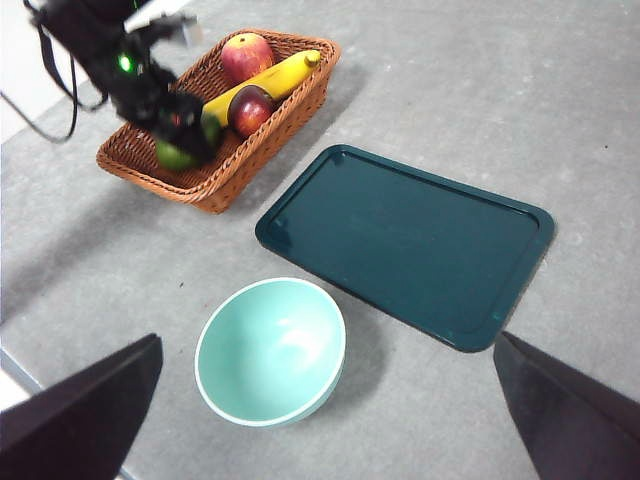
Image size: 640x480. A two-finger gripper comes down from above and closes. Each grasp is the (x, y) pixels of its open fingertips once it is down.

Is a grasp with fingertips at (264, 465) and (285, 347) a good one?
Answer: Yes

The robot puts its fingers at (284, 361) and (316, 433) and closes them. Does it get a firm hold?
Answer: Yes

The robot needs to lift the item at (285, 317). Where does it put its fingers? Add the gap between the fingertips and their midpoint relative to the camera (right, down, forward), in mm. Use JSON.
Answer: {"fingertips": [[208, 421], [283, 359]], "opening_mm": 72, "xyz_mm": [-64, 120, 359]}

